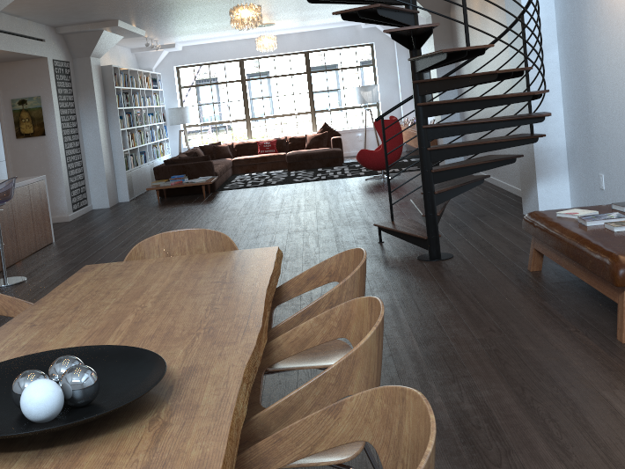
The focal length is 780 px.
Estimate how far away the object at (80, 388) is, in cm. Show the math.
Endpoints: (80, 364), (80, 407)
True span ≈ 10.3 cm
Span in the image = 407 - 364 = 43 px
Distance = focal length × true span / span in the image = 780 × 10.3 / 43 = 186.8 cm
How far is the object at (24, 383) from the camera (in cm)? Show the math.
Endpoints: (13, 401), (45, 373)
True span ≈ 10.4 cm
Span in the image = √((45 - 13)² + (401 - 373)²) = 43 px
Distance = focal length × true span / span in the image = 780 × 10.4 / 43 = 188.7 cm
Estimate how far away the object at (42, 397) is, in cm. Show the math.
Endpoints: (42, 378), (42, 423)
True span ≈ 10.4 cm
Span in the image = 423 - 378 = 45 px
Distance = focal length × true span / span in the image = 780 × 10.4 / 45 = 180.3 cm
